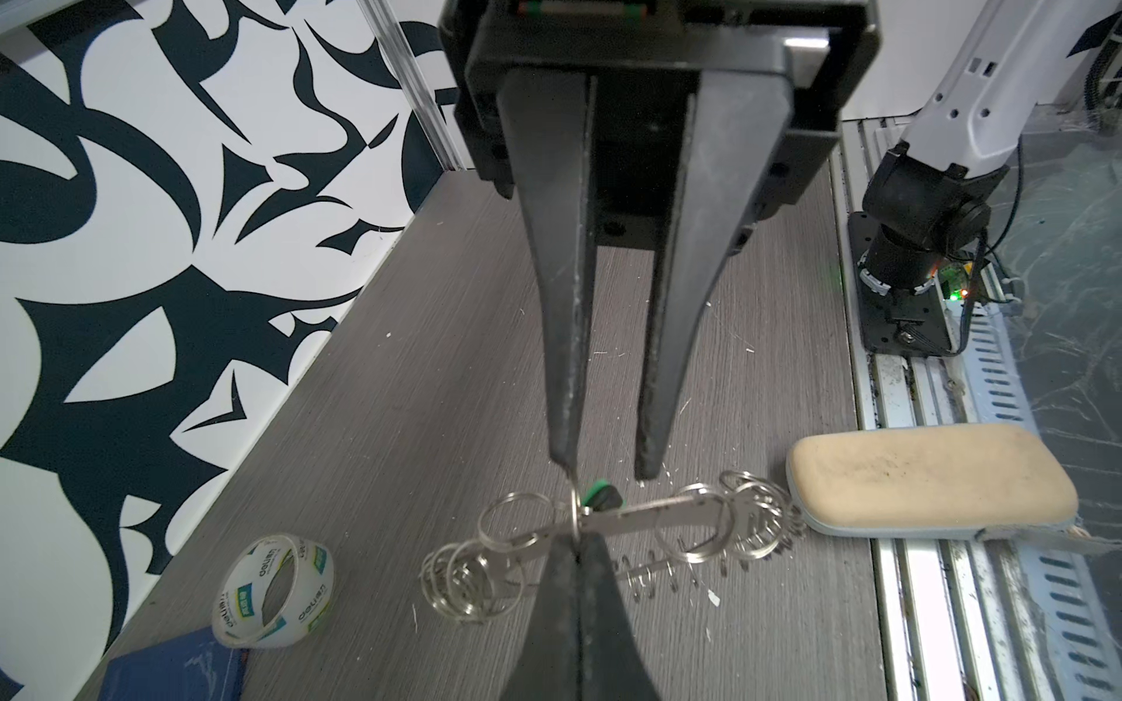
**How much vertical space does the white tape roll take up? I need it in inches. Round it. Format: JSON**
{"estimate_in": 2}

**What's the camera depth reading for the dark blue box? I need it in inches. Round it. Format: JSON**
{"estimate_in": 15}

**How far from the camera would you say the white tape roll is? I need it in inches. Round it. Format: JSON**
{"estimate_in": 15}

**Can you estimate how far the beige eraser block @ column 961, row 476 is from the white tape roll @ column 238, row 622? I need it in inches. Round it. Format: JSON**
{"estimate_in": 25}

